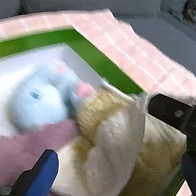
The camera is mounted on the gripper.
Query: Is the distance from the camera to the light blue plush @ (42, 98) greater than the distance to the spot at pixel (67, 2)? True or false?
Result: False.
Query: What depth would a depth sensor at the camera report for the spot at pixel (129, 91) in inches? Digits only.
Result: 10
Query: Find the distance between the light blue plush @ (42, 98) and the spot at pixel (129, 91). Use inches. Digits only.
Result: 5
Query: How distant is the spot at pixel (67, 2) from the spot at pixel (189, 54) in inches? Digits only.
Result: 18
